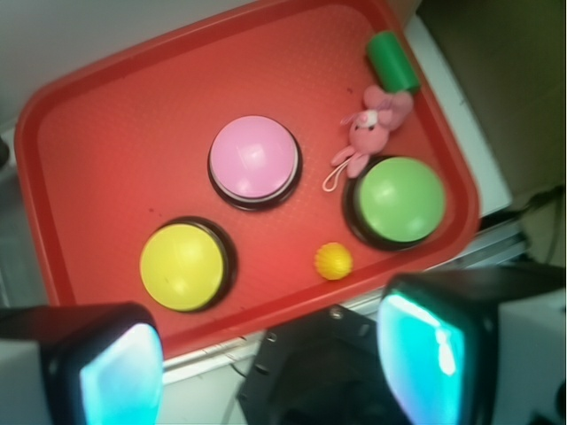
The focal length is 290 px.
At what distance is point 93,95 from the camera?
0.31m

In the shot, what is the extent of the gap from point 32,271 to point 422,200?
396mm

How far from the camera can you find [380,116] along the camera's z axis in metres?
0.25

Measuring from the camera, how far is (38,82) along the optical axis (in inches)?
11.70

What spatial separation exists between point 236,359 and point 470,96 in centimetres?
34.3

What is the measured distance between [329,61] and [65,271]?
34.7 cm

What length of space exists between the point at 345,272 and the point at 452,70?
236mm

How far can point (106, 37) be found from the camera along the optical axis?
283 millimetres

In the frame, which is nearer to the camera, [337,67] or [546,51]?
[546,51]

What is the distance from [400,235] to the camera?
233mm

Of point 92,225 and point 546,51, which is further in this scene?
point 92,225

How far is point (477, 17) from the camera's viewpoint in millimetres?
236

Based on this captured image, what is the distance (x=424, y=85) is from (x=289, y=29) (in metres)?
0.15

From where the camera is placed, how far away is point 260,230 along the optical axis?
0.918ft

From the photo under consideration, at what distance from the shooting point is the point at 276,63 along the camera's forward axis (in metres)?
0.30

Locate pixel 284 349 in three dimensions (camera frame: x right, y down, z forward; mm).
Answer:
(14, 116, 253)

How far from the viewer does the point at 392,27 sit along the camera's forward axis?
277mm

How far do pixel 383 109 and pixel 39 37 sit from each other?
0.34 meters

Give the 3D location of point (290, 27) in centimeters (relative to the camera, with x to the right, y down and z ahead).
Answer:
(2.2, -20.3, 30.3)

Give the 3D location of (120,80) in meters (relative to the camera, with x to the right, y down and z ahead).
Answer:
(-0.161, -0.149, 0.307)

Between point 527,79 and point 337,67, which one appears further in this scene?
point 337,67
